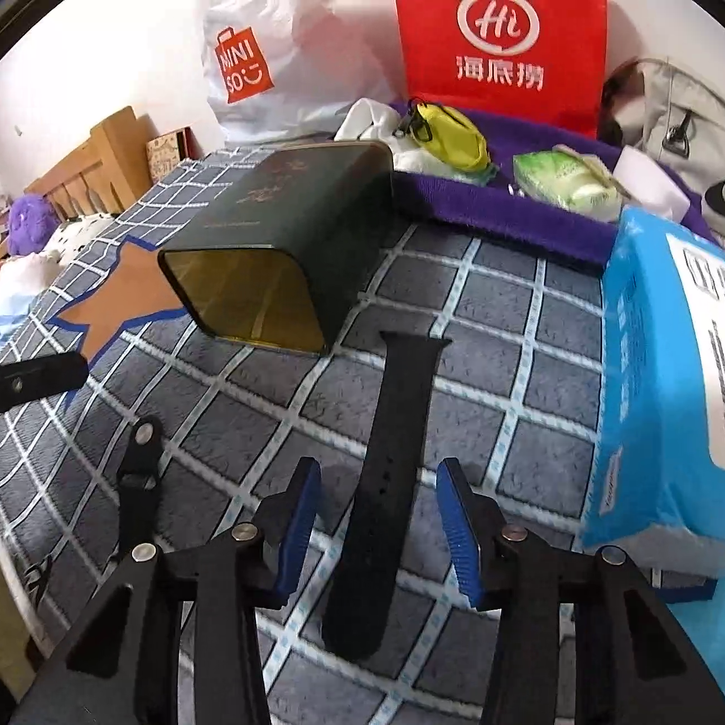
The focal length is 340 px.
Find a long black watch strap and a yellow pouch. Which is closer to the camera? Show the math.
Long black watch strap: at (362, 587), depth ~ 10.2 cm
Yellow pouch: at (440, 129), depth ~ 19.5 cm
Compare the depths: 10.2 < 19.5
Answer: long black watch strap
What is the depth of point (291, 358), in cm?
15.8
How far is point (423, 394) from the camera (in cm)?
14.2
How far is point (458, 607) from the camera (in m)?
0.10
